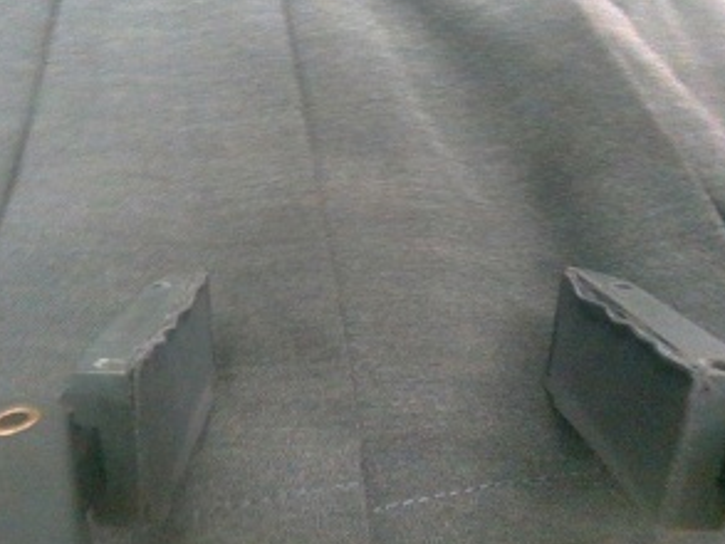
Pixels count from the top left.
Q: Depth ordering question: pixel (419, 520) in front of pixel (634, 263) relative to the camera?
(1) No (2) Yes
A: (2) Yes
Q: Estimate how far from the lens pixel (60, 357) is.
(1) 28.8cm (2) 17.6cm (3) 10.8cm
A: (3) 10.8cm
Q: I want to know how far pixel (362, 305) is from the camera.
(1) 47.8cm (2) 11.5cm (3) 23.4cm (4) 97.5cm
A: (2) 11.5cm
Q: How far is pixel (510, 317) from where the picture was taken?
(1) 25.1cm (2) 11.5cm
A: (2) 11.5cm
Q: the depth at pixel (231, 540)?
(1) 4.3cm (2) 8.7cm (3) 17.7cm
A: (2) 8.7cm
Q: camera to pixel (454, 297) distance pls
(1) 11.7cm (2) 5.4cm
A: (1) 11.7cm
